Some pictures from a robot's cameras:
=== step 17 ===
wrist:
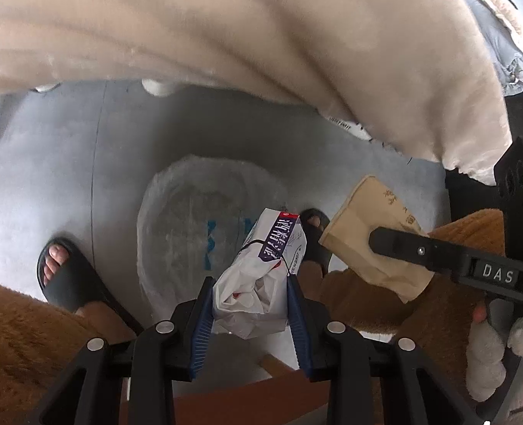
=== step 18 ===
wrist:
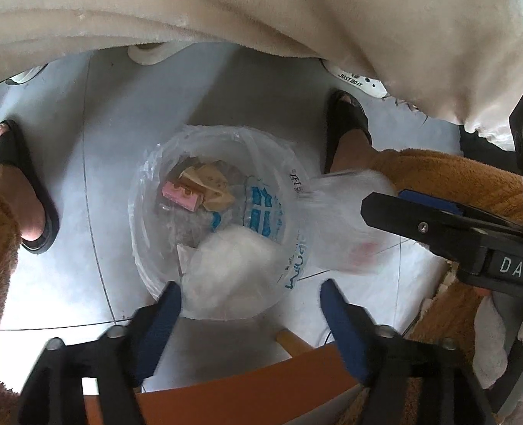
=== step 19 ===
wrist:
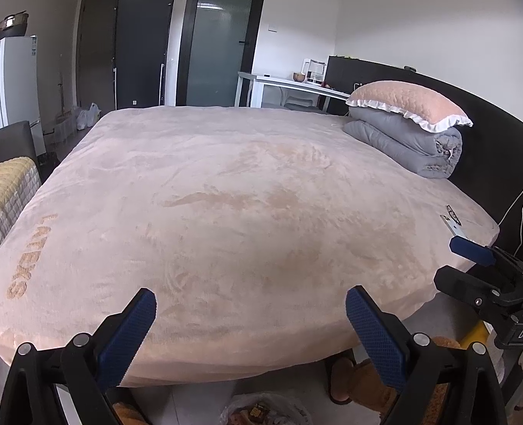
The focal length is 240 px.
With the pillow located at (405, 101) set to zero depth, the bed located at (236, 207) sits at -393 mm.
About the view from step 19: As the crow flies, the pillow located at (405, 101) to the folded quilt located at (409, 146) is 226 mm.
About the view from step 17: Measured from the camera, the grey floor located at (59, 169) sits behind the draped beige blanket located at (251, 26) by 221 mm.
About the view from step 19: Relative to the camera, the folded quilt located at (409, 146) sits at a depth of 991 mm.
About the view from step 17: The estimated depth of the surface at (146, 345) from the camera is 61 mm.
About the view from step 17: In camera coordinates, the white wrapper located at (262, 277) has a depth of 107 mm.
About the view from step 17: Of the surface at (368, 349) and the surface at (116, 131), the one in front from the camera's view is the surface at (368, 349).
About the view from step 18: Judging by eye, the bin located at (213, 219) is 401 mm from the camera.
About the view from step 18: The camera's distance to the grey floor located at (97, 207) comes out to 341 mm.
